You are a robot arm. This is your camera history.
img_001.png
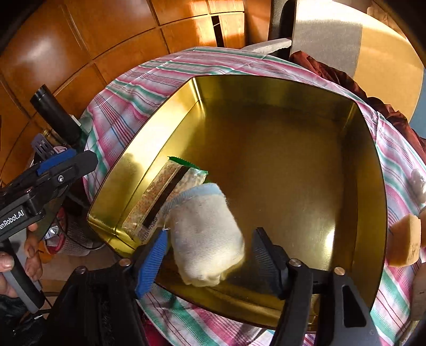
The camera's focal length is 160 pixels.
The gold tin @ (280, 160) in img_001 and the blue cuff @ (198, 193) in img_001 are 11.3 centimetres apart.
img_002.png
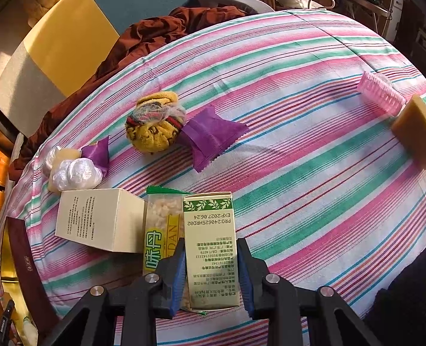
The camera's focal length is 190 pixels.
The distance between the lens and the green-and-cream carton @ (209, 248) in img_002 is 9.8 centimetres.
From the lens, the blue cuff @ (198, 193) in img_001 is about 12.6 centimetres away.
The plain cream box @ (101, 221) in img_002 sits 12.2 centimetres from the camera.
